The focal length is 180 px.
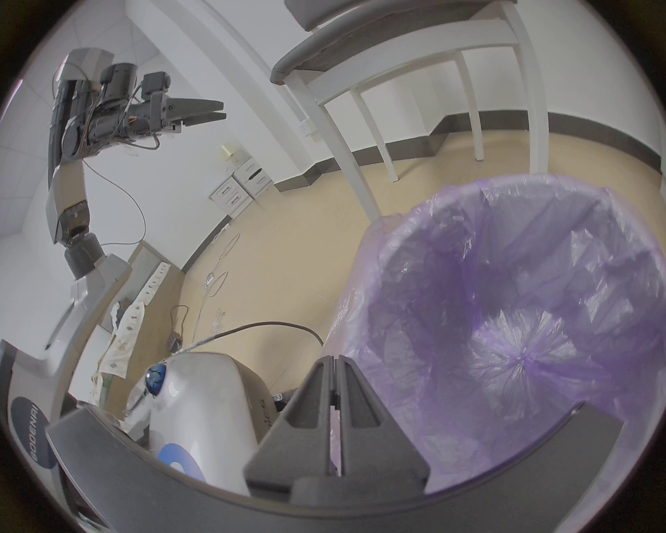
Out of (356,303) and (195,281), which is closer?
(356,303)

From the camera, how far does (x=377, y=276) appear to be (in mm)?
116

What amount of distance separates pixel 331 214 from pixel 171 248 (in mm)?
2471

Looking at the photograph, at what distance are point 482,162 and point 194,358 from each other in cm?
88.2

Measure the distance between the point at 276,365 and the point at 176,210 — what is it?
2.565 metres

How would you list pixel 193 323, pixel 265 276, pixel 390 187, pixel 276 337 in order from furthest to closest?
pixel 193 323 > pixel 265 276 > pixel 390 187 > pixel 276 337

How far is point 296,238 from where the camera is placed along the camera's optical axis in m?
0.779

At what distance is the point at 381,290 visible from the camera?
0.378 ft

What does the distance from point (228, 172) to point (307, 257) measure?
7.708ft

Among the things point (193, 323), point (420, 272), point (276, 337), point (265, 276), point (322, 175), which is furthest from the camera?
point (322, 175)

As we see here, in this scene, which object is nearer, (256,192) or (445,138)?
(445,138)

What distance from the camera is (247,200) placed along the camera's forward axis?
2193mm

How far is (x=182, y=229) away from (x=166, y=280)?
0.842 m

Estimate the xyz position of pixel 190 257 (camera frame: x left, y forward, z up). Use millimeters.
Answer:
(1955, 2088, 133)

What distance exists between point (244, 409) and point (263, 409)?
0.026 metres

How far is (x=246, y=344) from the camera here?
1.697ft

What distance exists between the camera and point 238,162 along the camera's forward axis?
207.6 centimetres

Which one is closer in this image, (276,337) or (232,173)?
(276,337)

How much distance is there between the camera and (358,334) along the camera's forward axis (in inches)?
4.02

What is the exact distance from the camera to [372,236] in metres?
0.136

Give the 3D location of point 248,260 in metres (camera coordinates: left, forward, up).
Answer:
(0.458, 0.932, 0.034)

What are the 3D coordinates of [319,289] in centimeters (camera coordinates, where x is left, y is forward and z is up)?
(3.5, 49.7, -6.2)

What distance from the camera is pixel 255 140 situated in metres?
1.063
